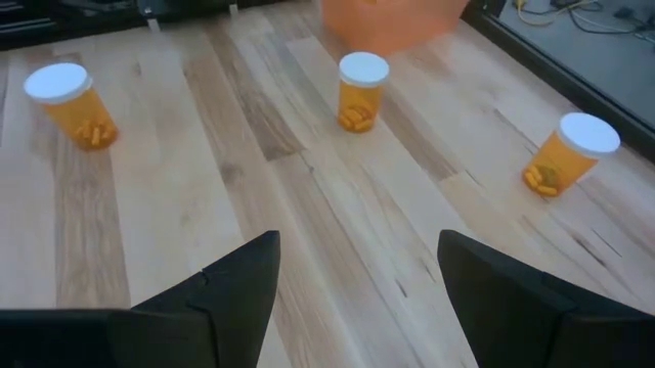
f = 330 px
Could you tell me the side and height adjustment to line the gripper up with the pill bottle at pixel x=57, y=86?
23.0 centimetres to the left and 3.8 centimetres up should do it.
does the gripper need to shift left to line up with the round white cap at pixel x=587, y=134
No
Forward distance along the approach axis, fingertips to the round white cap at pixel x=587, y=134?
16.5 centimetres ahead.
